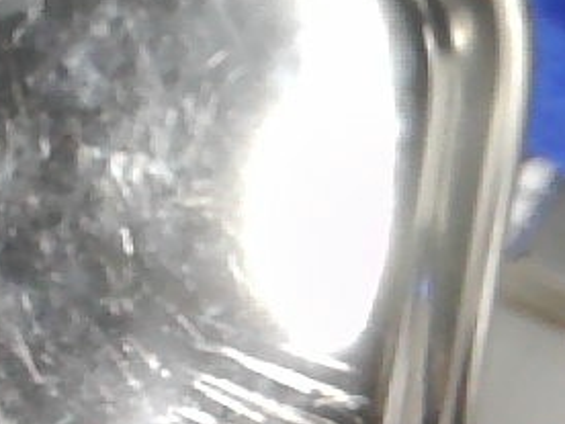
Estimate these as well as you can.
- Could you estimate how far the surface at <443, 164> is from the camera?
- roughly 14.0 centimetres
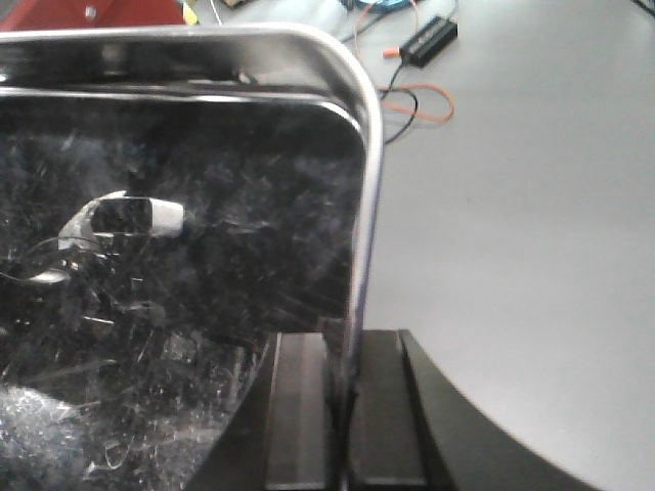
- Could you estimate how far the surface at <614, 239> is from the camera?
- roughly 126.8 centimetres
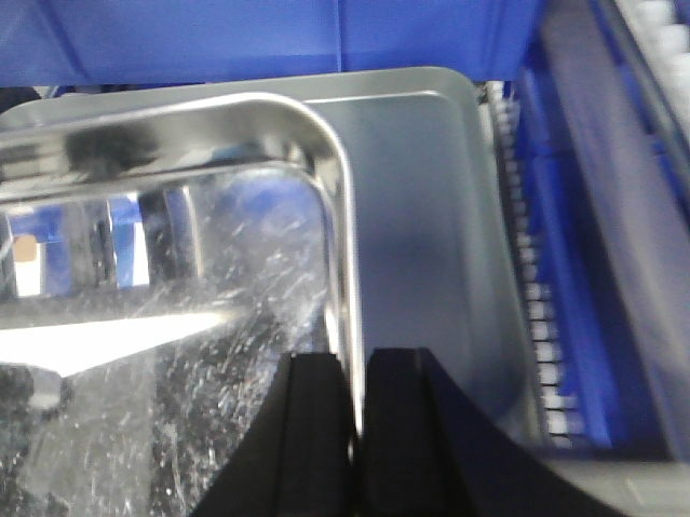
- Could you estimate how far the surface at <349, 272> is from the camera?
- roughly 21.7 centimetres
